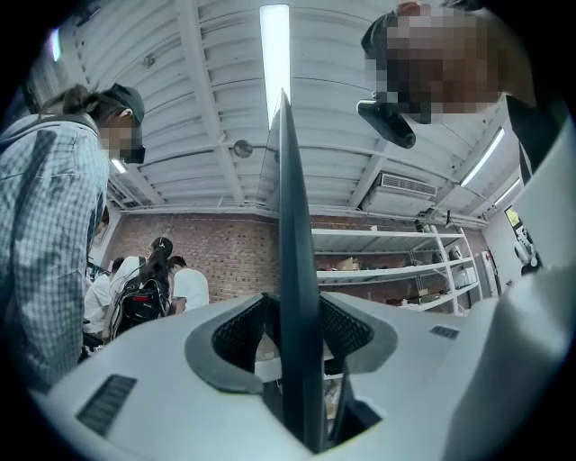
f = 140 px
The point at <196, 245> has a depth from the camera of 2008 mm.
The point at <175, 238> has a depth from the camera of 2080 mm.
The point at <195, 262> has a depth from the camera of 1868 mm.
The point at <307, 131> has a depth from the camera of 1396 mm.
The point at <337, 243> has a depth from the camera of 1609 mm.
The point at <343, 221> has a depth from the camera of 2177 mm.
